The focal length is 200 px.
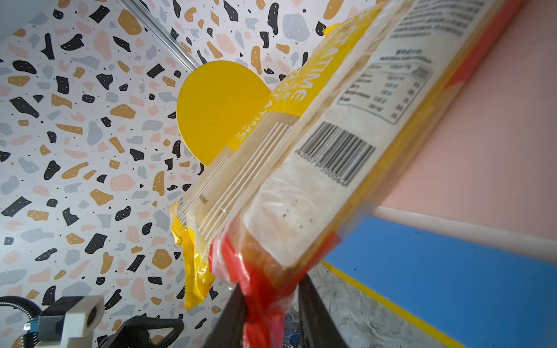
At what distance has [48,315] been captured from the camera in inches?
8.30

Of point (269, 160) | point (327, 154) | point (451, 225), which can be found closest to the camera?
point (451, 225)

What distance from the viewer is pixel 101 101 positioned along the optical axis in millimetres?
584

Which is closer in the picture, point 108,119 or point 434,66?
point 434,66

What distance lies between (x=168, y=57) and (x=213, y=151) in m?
0.503

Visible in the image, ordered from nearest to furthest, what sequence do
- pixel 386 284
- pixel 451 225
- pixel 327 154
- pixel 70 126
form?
pixel 451 225, pixel 327 154, pixel 386 284, pixel 70 126

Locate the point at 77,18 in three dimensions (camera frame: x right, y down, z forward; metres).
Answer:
(-0.551, -0.407, 0.548)

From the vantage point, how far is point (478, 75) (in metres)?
0.089

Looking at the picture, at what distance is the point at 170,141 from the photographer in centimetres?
67.4

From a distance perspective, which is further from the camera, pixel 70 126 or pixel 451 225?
pixel 70 126

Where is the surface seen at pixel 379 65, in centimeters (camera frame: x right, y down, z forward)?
(5.1, -4.9, 9.5)

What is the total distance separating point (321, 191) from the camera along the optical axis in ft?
0.271

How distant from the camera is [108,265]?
593 millimetres

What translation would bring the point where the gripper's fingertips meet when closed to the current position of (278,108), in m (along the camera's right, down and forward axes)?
(0.005, -0.108, 0.094)

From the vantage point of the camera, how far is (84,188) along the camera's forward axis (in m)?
0.569

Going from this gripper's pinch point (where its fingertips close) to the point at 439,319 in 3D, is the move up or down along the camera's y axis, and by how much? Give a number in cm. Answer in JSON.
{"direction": "down", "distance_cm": 11.7}

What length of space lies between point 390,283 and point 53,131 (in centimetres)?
86.2

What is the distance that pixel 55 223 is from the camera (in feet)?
1.770

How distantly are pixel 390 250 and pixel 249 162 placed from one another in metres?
0.297

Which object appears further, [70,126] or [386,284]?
[70,126]

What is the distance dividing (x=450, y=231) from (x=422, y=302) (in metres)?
0.275

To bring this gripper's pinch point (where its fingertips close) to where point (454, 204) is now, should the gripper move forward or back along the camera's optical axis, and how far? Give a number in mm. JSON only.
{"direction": "back", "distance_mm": 27}

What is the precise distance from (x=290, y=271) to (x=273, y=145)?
0.327 feet

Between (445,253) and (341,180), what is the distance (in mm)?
304

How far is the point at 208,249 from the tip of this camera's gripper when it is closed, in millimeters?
65

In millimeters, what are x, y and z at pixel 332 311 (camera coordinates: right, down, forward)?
(140, 313, 470)

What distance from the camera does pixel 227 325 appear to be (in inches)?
2.52
